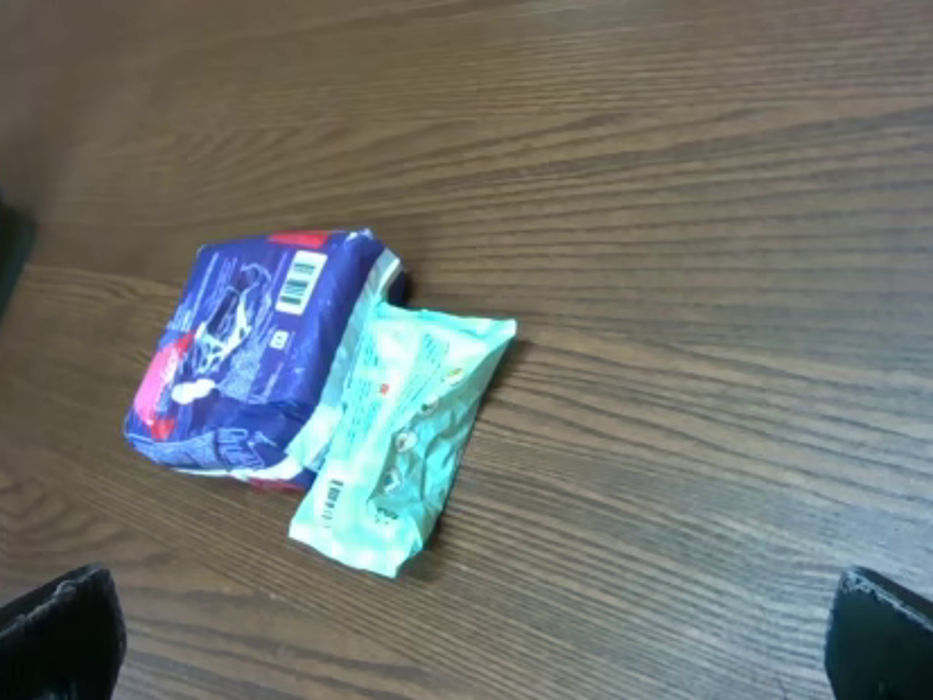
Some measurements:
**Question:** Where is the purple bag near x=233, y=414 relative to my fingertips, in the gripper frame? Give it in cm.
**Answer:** left 11.3, down 10.5, forward 22.7

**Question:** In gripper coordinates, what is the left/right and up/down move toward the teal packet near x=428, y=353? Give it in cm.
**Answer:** left 2.1, down 7.5

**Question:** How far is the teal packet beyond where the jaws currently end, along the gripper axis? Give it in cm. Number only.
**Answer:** 23.3

